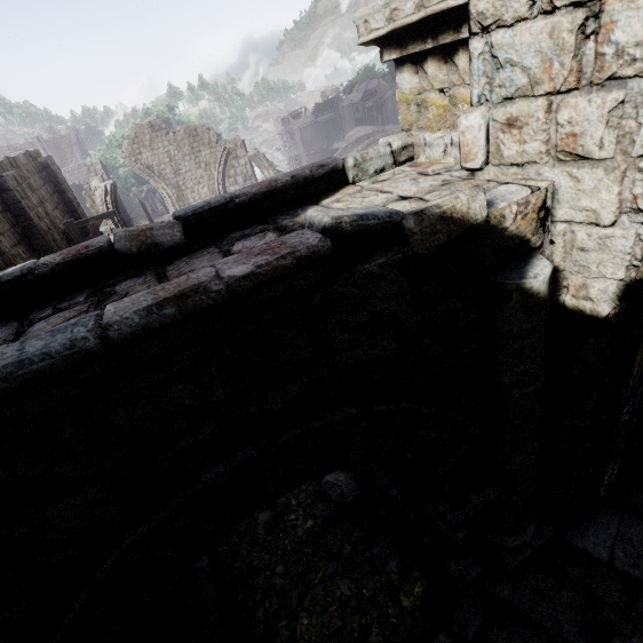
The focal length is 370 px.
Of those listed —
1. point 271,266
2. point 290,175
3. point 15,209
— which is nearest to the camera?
point 271,266

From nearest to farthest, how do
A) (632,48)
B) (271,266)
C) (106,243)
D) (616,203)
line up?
(271,266)
(632,48)
(616,203)
(106,243)

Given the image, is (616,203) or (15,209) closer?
(616,203)

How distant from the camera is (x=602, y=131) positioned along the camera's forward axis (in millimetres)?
2205

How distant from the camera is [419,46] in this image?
308 cm

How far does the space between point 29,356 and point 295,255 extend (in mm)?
1215

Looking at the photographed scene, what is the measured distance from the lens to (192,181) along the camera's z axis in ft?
69.6

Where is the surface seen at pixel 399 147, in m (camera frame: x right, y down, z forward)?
(0.82, -1.81, 3.80)

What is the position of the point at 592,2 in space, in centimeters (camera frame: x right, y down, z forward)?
(147, -172, 196)

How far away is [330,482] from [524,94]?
563 cm

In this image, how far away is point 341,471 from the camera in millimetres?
6185

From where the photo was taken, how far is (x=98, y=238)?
3172 millimetres

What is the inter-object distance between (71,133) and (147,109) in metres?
14.4

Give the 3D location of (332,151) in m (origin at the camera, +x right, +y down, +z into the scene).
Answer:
(2.34, -34.84, 75.58)

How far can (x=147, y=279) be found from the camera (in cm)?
283

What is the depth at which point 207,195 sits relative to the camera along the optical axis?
2180 centimetres

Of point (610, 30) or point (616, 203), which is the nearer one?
point (610, 30)

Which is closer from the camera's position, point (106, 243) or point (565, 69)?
point (565, 69)

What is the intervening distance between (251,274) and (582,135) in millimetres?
2263

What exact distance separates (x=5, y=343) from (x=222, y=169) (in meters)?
21.3

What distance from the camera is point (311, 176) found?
353 cm

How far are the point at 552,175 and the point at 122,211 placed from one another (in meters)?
32.2

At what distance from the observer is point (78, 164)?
52.8 meters
